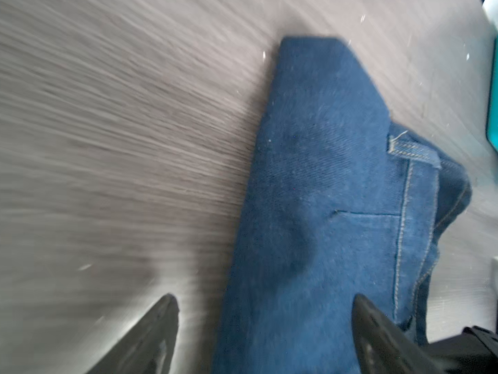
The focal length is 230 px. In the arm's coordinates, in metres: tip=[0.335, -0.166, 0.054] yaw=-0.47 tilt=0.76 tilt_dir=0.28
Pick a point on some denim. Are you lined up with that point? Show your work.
Denim: pixel (357, 194)
Where the gripper would land if lowered straight down: (236, 294)
Offset right in the picture ≈ 0.069 m
Offset up in the picture ≈ 0.043 m
Picture right, in the arm's axes = (cos(yaw), sin(yaw)) = (cos(-0.47), sin(-0.47)) = (0.892, -0.453)
Picture up, in the arm's axes = (-sin(yaw), cos(yaw)) = (0.453, 0.892)
Move = offset right × picture right + offset up × picture up = 0.069 × (0.892, -0.453) + 0.043 × (0.453, 0.892) = (0.081, 0.007) m
Target = tip + move = (0.335, -0.166) + (0.081, 0.007) = (0.416, -0.159) m
Length of the move = √(0.081² + 0.007²) = 0.081 m
Lined up (within 0.02 m)? 0.081 ≥ 0.02, so no
